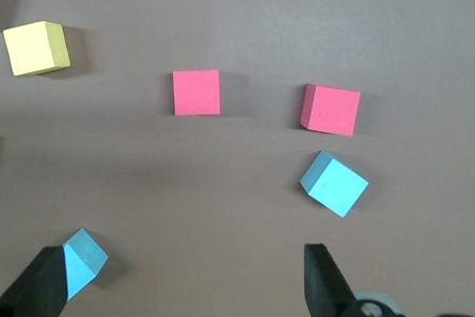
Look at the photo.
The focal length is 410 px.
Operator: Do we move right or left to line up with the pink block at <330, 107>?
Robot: right
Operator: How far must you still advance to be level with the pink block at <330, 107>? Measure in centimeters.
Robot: 36.7
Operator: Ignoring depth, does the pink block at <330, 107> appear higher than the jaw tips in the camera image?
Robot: yes
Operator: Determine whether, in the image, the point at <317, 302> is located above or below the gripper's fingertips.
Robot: below
